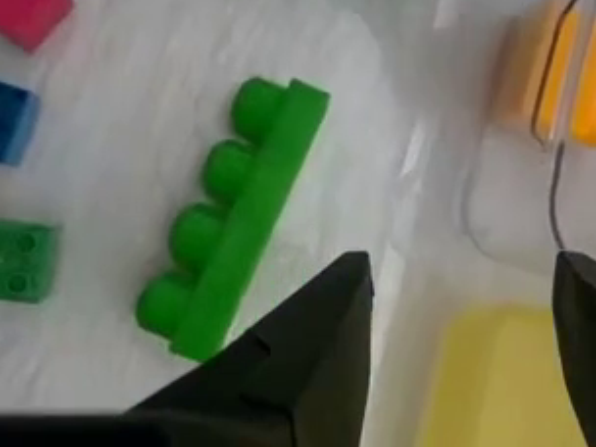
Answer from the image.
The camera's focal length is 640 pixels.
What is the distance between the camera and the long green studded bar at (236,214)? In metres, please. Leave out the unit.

0.280

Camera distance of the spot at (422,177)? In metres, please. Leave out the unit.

0.325

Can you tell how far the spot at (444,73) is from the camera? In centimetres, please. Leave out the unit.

32.6

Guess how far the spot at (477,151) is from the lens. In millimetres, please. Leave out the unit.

329

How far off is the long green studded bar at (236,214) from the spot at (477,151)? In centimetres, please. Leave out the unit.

13.5

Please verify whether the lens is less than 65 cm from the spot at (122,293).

Yep

